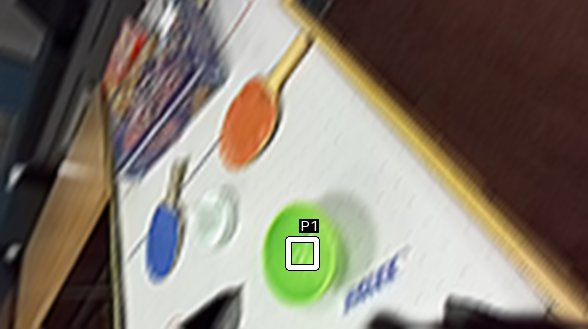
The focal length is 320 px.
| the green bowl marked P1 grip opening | 8.9 centimetres |
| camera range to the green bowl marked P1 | 39.6 centimetres |
